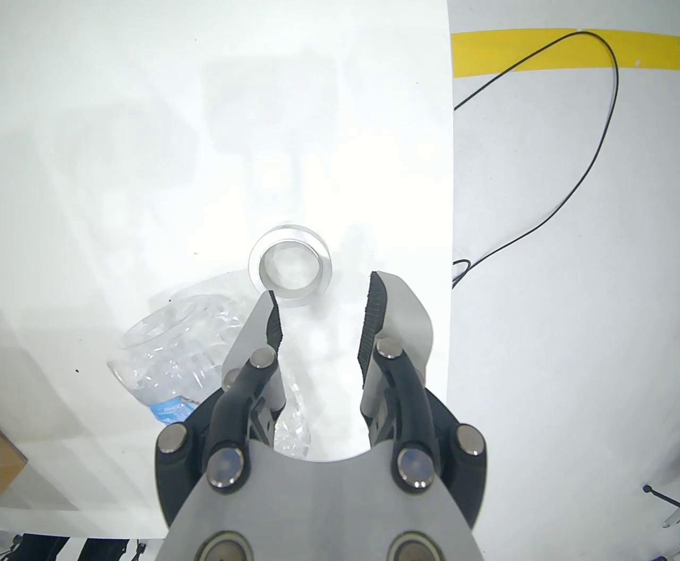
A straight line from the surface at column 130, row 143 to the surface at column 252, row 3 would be 3.7 inches long.
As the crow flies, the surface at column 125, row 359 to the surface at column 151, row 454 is 7.2 inches.
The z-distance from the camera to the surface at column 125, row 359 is 4.8 inches.
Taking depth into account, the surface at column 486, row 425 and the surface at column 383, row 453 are 49.4 inches apart.
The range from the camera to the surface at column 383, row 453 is 2.4 inches.
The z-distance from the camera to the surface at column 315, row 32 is 4.7 inches.
